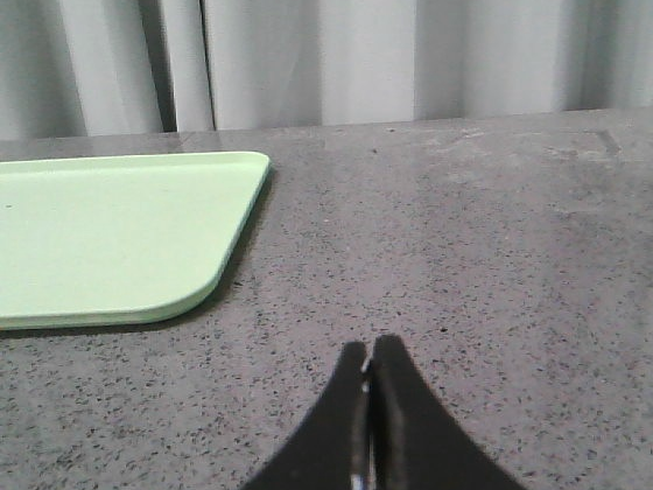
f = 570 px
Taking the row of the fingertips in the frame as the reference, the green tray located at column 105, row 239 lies above it.
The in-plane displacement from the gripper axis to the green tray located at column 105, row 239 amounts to 184 millimetres to the left and 75 millimetres down.
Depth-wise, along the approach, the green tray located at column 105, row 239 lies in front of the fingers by 263 millimetres.
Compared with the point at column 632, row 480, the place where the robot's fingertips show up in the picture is higher.
